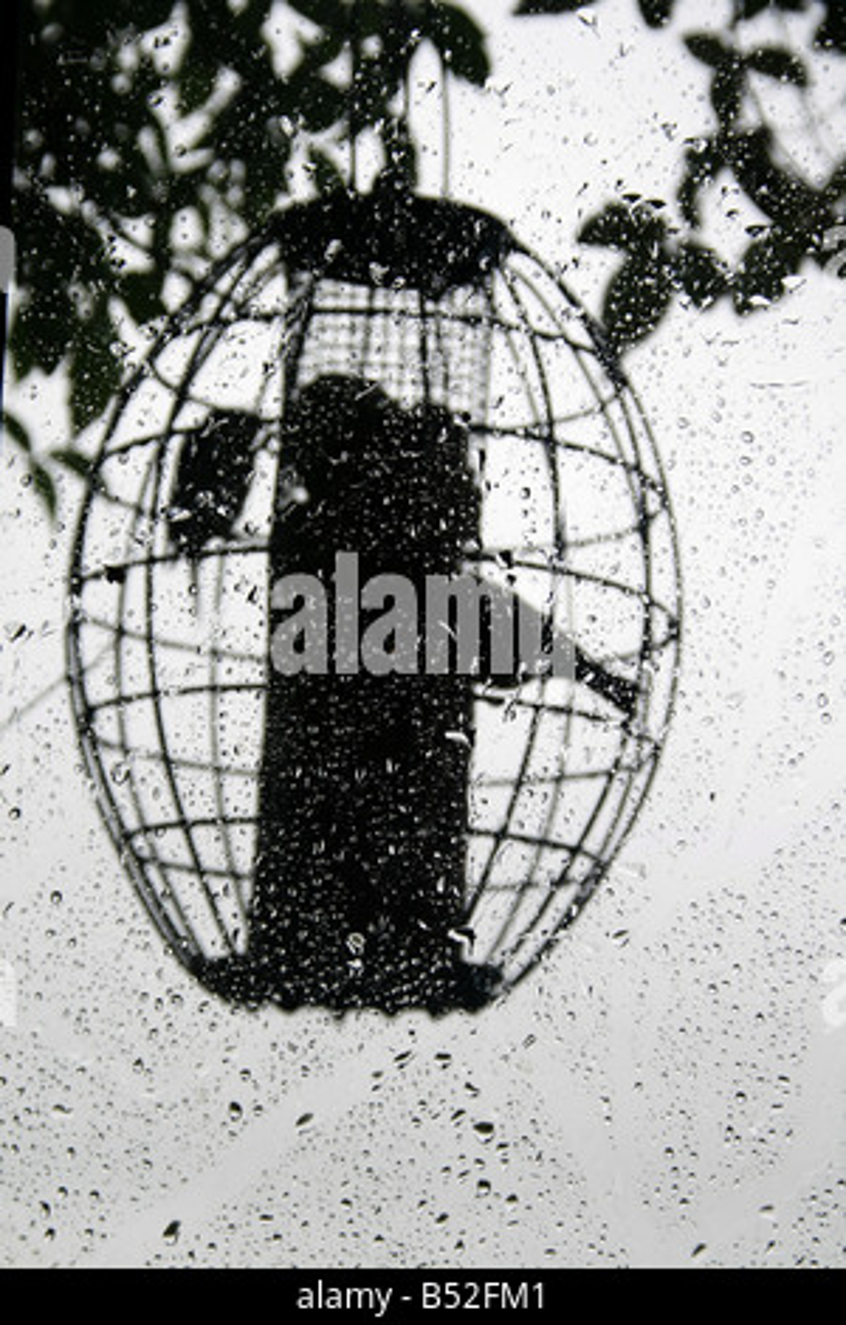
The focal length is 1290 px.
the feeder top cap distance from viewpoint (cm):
49.3
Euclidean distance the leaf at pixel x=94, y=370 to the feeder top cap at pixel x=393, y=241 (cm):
12.6
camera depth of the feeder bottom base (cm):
47.4
